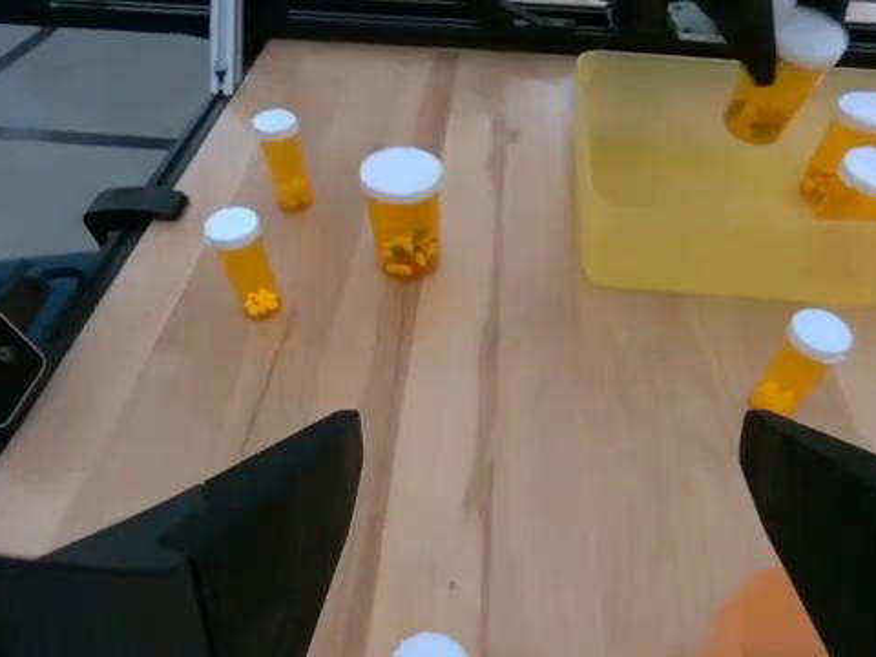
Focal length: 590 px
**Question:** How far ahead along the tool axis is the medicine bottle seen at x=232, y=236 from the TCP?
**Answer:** roughly 19.2 centimeters

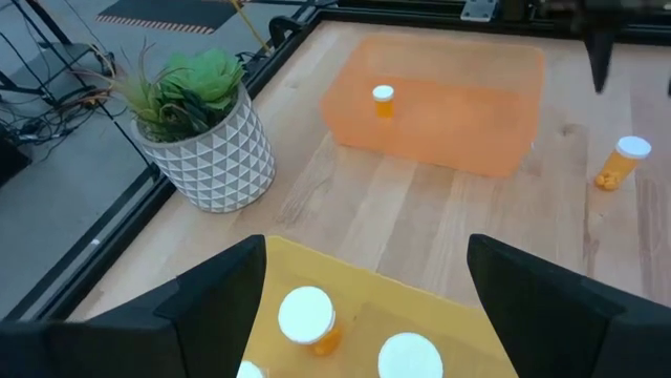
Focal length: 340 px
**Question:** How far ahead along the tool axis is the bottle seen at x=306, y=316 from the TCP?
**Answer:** roughly 12.2 centimeters

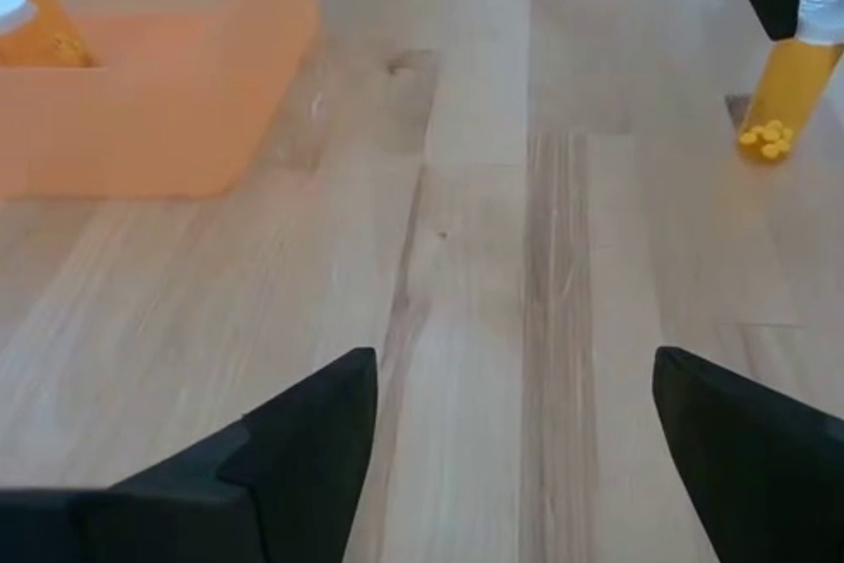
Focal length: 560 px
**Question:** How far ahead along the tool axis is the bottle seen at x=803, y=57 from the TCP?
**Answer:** roughly 11.8 centimeters

